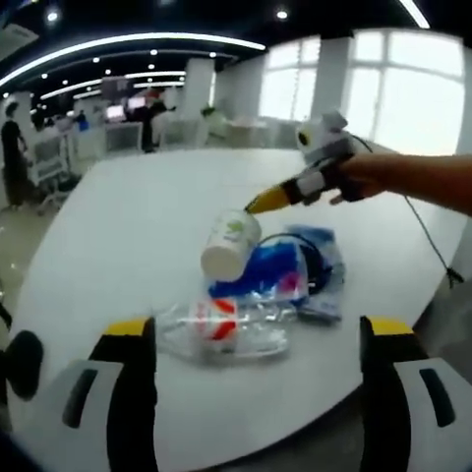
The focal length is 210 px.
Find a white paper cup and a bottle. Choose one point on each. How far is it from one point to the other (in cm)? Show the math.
White paper cup: at (235, 235), depth ≈ 24.5 cm
Bottle: at (211, 328), depth ≈ 17.8 cm
Offset across the image ≈ 8.8 cm
Depth offset = 24.5 - 17.8 = 6.7 cm
Straight-line distance = sqrt(offset across the image^2 + depth offset^2) = sqrt(8.8^2 + 6.7^2) = 11.1 cm
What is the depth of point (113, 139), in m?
1.670
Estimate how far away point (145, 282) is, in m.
0.271
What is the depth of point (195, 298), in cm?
26.4
